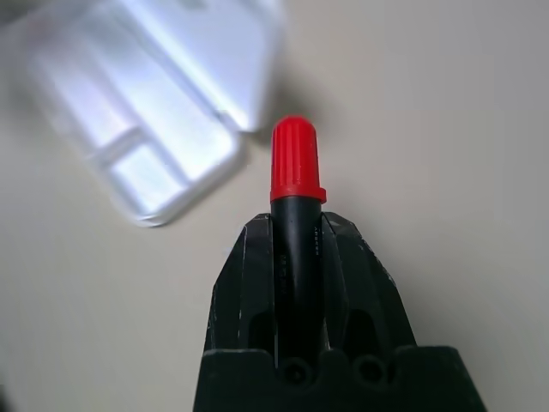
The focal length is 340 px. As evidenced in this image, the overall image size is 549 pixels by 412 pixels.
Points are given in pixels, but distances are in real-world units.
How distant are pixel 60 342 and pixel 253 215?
0.436 feet

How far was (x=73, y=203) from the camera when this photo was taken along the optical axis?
0.709 feet

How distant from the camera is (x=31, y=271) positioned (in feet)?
0.67

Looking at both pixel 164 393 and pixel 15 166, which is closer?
pixel 164 393

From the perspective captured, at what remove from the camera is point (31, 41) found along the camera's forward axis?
0.805 feet

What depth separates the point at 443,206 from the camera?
214 mm

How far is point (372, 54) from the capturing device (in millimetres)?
248

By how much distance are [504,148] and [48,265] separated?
30.4 cm

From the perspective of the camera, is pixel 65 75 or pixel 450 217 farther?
pixel 65 75

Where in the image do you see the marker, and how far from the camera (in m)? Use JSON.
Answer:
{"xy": [298, 207], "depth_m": 0.121}

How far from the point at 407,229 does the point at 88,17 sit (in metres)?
0.28

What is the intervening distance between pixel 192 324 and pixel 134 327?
0.03 m

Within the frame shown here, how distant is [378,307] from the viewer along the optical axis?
3.20 inches

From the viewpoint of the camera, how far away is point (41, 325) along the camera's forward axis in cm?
19.5

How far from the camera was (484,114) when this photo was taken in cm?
23.3

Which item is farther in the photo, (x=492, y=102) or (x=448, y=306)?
(x=492, y=102)

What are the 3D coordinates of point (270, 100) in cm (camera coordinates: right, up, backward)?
(0.1, 7.3, -23.7)

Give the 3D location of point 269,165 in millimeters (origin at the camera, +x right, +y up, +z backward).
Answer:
(1, 27, -223)
